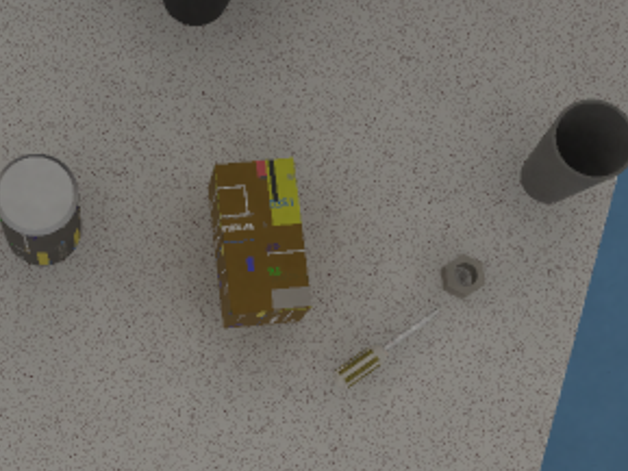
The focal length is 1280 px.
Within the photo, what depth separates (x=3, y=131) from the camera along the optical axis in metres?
1.100

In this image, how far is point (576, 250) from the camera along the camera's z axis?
45.53 inches

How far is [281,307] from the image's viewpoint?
102.9 cm

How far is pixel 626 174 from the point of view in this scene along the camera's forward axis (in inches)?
74.42

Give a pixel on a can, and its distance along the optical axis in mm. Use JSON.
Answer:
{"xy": [38, 209], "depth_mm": 966}

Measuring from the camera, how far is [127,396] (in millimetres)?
1065
